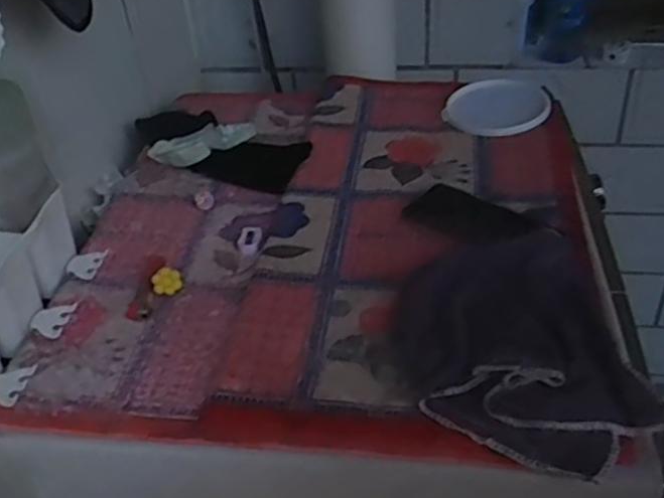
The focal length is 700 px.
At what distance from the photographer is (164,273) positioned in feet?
2.197

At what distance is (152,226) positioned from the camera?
30.58 inches

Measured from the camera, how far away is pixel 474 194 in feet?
2.536

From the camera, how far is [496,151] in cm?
83.6

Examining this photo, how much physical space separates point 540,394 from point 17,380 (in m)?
0.428

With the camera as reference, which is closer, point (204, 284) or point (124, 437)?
point (124, 437)

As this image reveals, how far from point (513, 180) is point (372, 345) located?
327mm

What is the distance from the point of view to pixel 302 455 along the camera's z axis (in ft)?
1.717

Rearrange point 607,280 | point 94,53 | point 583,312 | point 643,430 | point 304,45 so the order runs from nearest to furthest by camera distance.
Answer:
point 643,430, point 583,312, point 607,280, point 94,53, point 304,45

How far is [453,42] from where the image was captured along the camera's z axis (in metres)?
1.176

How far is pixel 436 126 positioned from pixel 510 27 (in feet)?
1.137

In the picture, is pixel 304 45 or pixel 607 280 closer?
pixel 607 280

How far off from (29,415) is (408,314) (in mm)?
322

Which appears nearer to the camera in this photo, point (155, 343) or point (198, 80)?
point (155, 343)

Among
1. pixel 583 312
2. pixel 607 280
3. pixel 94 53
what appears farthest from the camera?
pixel 94 53

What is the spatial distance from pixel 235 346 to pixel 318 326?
75 mm

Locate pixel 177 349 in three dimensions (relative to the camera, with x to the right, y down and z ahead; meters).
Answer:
(-0.137, 0.089, 0.621)

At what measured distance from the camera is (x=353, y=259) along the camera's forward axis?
69.4cm

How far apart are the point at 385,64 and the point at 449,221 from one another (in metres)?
0.557

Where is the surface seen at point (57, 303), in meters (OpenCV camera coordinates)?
(-0.267, 0.053, 0.681)

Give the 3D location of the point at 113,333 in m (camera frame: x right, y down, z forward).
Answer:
(-0.200, 0.077, 0.640)

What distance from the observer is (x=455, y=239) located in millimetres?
666

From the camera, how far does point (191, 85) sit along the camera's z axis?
1.303m
